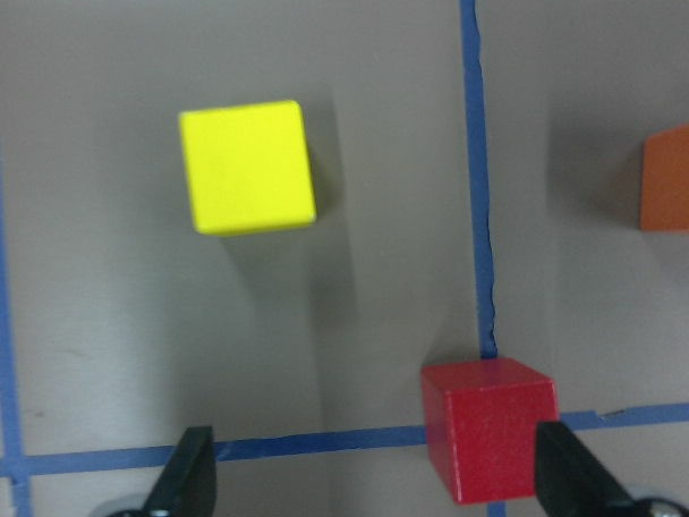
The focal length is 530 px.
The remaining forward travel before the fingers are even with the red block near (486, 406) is 6.2 cm.
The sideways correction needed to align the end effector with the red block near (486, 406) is 5.4 cm to the right.
